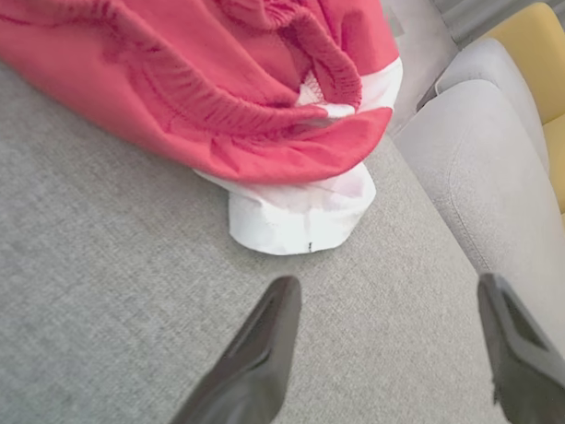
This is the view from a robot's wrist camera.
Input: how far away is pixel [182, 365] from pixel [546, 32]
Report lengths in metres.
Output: Close to 2.91 metres.
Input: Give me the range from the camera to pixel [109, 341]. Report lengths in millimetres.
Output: Somewhere near 144 millimetres.
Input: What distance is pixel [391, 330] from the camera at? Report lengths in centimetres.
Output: Somewhere near 24 centimetres.
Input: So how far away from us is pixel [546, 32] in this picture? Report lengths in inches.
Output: Maybe 94 inches.
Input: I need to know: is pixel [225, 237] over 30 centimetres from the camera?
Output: No.
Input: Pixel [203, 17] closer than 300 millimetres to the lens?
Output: Yes.
